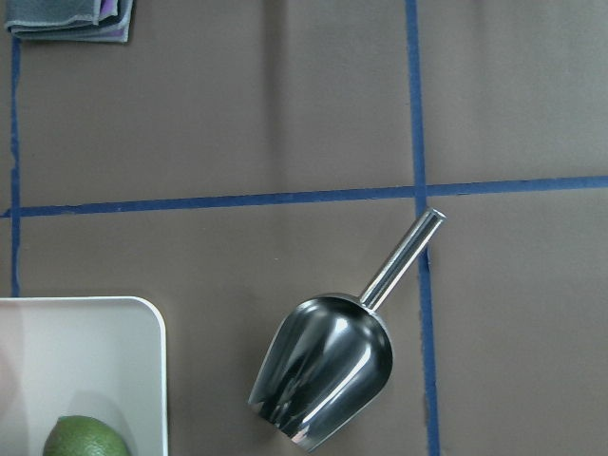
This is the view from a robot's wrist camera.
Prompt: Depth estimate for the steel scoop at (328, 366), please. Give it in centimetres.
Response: 36.8 centimetres

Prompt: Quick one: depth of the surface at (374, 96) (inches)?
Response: 15.9 inches

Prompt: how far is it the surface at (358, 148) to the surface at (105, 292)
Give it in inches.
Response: 11.1 inches

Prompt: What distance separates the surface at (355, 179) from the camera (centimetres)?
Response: 40.4 centimetres

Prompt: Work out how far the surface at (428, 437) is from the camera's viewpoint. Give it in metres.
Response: 0.387 metres

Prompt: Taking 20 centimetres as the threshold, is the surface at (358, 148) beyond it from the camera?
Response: Yes

